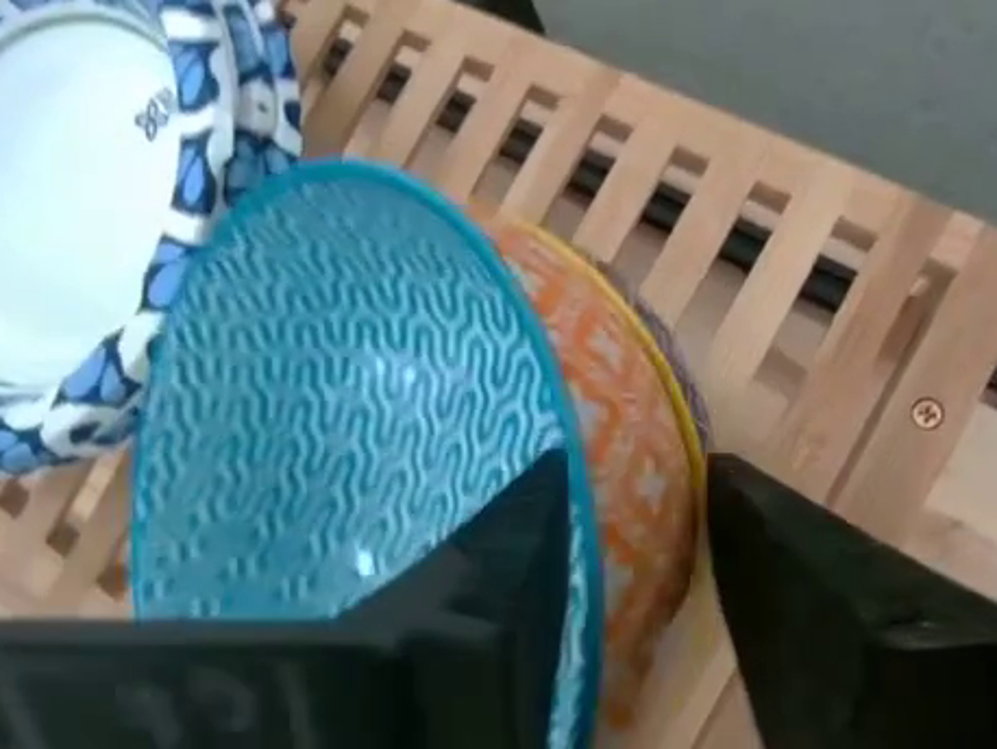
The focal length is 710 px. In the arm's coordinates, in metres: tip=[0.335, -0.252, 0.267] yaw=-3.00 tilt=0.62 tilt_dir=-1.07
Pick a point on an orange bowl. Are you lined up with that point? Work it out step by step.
Orange bowl: at (621, 436)
Where the gripper would land if lowered vertically: (646, 480)
Offset right in the image ~ -0.002 m
Offset up in the image ~ 0.006 m
Image right, in the arm's axes = (cos(yaw), sin(yaw)) = (cos(-3.00), sin(-3.00)) = (-0.990, -0.141)
Image up, in the arm's axes = (-sin(yaw), cos(yaw)) = (0.141, -0.990)
Move = offset right * image right + offset up * image up = -0.002 * (-0.990, -0.141) + 0.006 * (0.141, -0.990) = (0.003, -0.006) m
Goal = tip + move = (0.335, -0.252) + (0.003, -0.006) = (0.338, -0.258) m
Distance to move = sqrt(0.003**2 + (-0.006)**2) = 0.007 m
Lined up (within 0.02 m)? 0.007 < 0.02, so yes
